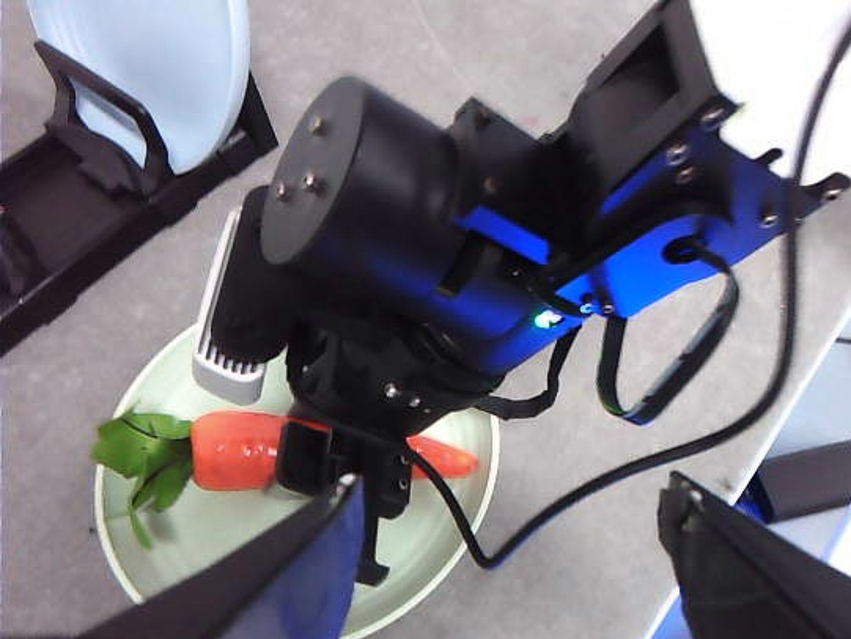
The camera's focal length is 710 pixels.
[request] In this image, is the plate located at [208, 524] less than 40cm from the tips of the fingers?
[reply] yes
